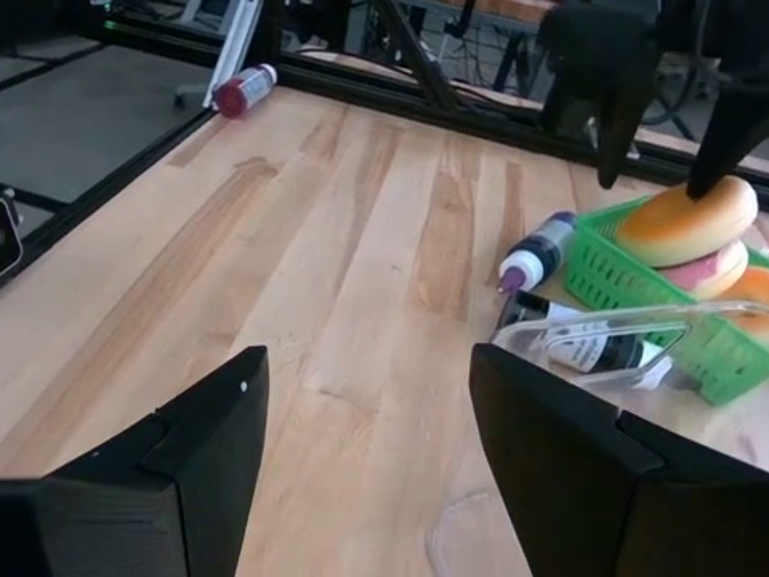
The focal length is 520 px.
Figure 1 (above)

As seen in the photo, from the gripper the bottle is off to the right.
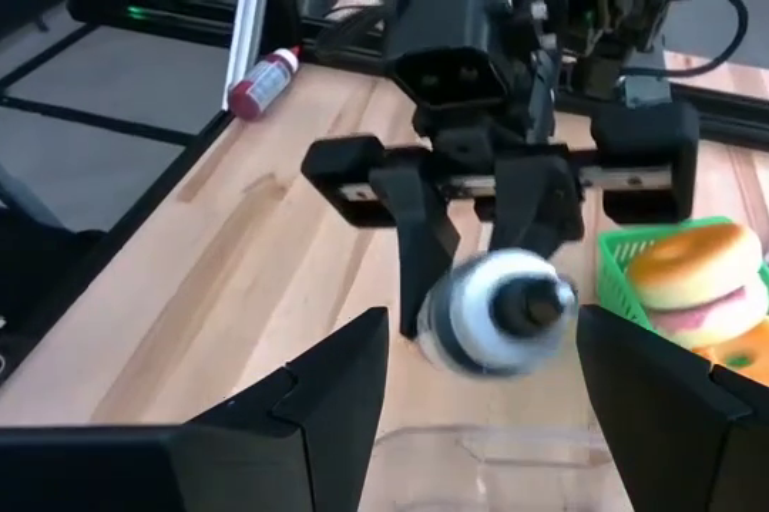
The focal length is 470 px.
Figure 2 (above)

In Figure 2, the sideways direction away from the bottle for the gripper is right.
